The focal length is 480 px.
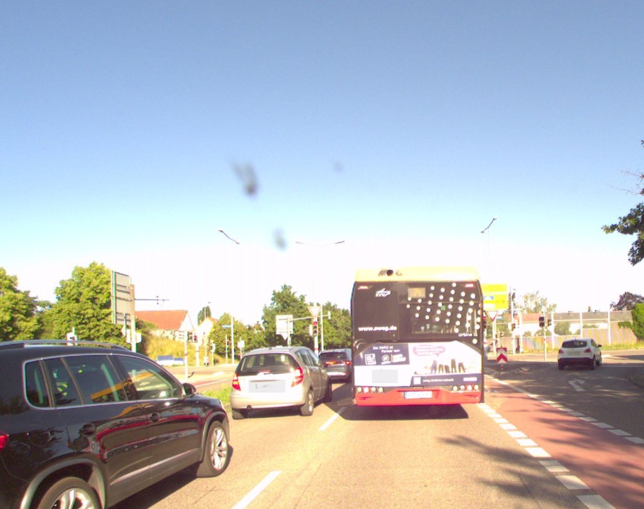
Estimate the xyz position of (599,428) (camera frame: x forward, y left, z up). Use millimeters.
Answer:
(7349, -4838, -2909)

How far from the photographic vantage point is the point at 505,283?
96.1 feet

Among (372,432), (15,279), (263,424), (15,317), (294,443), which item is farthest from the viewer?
(15,279)

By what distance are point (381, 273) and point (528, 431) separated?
3985mm

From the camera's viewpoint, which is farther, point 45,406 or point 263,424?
point 263,424

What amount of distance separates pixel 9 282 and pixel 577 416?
234ft

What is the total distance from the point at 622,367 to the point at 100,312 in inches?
2214

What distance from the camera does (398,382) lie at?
28.8ft

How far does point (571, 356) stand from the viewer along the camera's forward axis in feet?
70.6

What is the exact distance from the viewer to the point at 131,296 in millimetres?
35384

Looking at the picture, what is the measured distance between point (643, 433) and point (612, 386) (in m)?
8.45

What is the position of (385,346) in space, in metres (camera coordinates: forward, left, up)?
(8.97, -1.24, -1.71)

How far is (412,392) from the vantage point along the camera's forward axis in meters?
8.85

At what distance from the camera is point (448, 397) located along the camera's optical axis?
858 centimetres

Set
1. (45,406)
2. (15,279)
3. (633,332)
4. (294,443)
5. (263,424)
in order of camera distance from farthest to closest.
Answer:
(15,279), (633,332), (263,424), (294,443), (45,406)

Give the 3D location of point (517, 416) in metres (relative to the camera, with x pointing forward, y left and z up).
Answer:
(8.91, -3.98, -3.19)

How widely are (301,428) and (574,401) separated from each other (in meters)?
7.02

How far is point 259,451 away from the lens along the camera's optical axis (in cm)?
720

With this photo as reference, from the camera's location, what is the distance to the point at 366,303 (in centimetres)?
922

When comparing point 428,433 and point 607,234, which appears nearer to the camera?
point 428,433

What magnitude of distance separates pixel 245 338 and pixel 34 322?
25.0m

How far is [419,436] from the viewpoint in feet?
24.5

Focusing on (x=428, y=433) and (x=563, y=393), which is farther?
(x=563, y=393)
